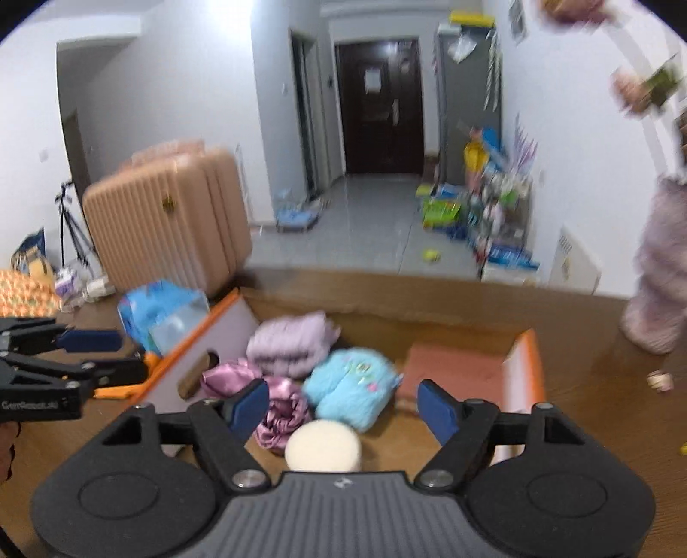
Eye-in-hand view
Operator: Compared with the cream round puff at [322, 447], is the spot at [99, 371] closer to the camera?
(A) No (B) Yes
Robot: B
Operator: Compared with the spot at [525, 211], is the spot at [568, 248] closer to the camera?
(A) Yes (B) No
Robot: A
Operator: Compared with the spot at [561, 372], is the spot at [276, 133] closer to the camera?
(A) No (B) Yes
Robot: A
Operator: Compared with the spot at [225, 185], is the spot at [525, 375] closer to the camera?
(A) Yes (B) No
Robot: A
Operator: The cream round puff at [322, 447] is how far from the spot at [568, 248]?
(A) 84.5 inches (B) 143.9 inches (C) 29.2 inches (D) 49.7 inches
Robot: D
